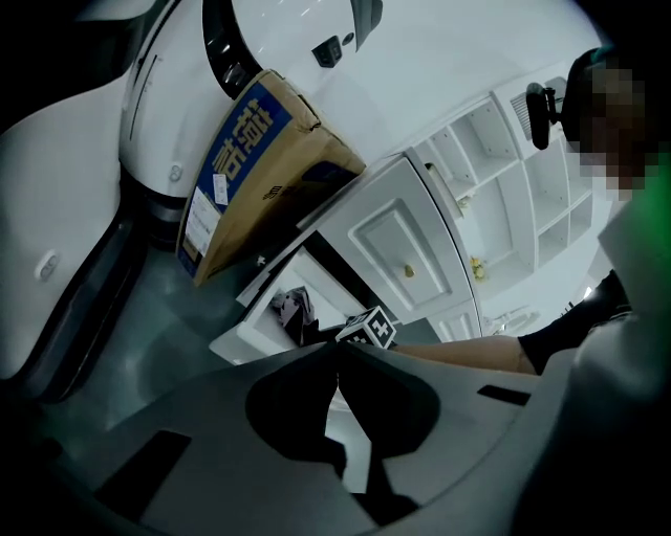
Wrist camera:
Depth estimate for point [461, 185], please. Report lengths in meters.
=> 0.557
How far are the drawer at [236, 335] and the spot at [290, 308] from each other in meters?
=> 0.228
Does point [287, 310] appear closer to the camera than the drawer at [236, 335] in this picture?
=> No
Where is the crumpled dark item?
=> In the open white drawer
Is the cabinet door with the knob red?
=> No, the cabinet door is white.
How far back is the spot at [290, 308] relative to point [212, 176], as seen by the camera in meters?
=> 0.125
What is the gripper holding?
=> Nothing that can be seen
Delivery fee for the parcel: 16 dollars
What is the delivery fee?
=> 16 dollars
